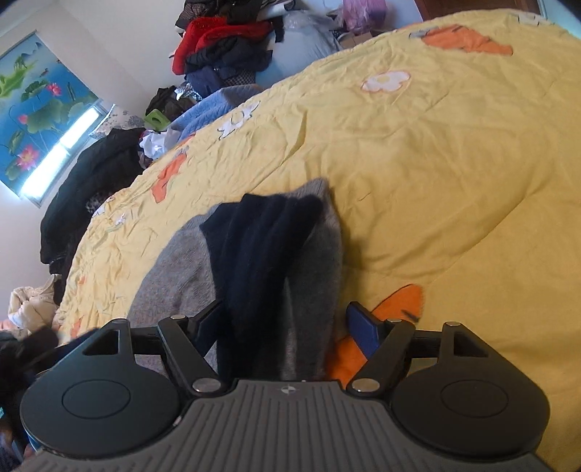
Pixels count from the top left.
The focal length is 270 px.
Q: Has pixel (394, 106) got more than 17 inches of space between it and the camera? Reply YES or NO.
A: NO
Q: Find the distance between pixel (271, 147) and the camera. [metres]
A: 0.329
